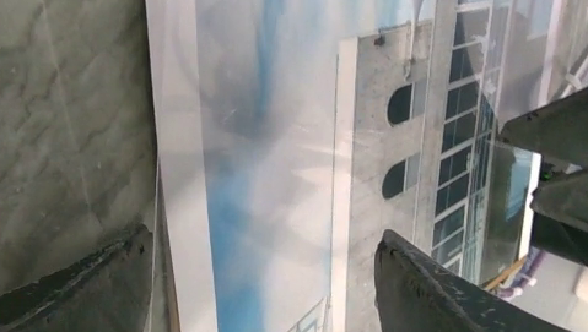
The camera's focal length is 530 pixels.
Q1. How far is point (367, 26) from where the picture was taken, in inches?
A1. Roughly 7.5 inches.

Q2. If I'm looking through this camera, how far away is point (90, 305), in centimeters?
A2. It's about 9.9 centimeters away.

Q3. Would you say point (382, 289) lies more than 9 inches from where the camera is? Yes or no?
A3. no

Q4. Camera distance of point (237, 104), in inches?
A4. That's 6.1 inches.

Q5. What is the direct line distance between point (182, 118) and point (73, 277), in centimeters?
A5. About 5.4 centimeters apart.

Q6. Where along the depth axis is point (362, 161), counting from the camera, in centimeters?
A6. I'd say 21.1 centimeters.

